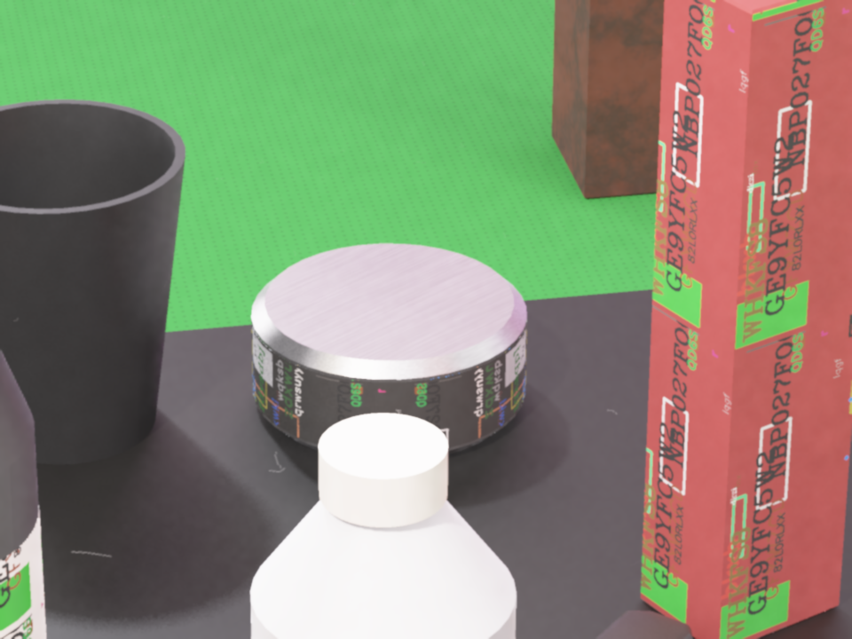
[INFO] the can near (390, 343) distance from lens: 107.3 cm
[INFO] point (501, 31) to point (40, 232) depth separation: 269.3 cm
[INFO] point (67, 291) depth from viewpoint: 104.1 cm
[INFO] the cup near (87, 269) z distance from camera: 103.8 cm
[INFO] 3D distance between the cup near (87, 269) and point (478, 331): 12.3 cm
